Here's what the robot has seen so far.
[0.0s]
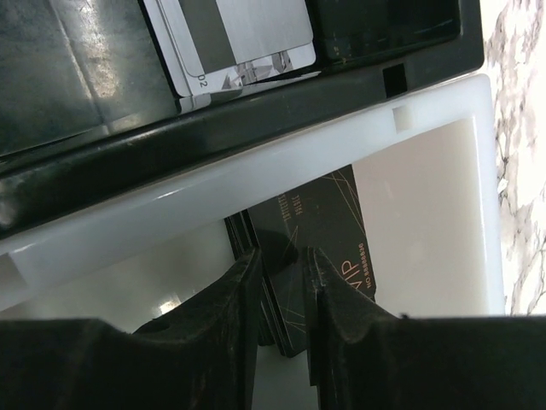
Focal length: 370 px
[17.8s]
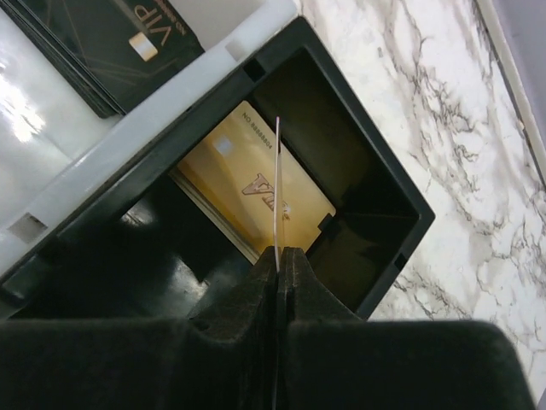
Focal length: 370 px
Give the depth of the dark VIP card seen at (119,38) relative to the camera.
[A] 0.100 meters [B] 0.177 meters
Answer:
[B] 0.177 meters
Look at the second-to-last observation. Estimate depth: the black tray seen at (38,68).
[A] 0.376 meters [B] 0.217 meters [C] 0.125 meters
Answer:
[C] 0.125 meters
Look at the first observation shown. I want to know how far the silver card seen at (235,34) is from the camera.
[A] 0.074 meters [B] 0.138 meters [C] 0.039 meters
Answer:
[B] 0.138 meters
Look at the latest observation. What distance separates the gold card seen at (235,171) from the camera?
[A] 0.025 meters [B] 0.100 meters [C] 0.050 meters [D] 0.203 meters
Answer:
[D] 0.203 meters
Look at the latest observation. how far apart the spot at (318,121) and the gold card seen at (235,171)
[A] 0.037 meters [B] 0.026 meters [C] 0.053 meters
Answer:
[C] 0.053 meters
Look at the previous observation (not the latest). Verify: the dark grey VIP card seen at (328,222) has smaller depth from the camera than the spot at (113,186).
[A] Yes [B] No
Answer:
[B] No
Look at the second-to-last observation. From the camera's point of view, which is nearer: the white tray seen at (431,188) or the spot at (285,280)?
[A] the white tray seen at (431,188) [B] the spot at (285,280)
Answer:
[A] the white tray seen at (431,188)
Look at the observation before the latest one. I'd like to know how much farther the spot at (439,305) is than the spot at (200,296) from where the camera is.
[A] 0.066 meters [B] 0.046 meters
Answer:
[B] 0.046 meters
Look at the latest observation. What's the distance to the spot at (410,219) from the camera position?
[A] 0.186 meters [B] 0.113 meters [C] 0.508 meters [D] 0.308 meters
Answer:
[A] 0.186 meters
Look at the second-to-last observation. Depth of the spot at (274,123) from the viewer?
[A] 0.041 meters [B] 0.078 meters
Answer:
[B] 0.078 meters
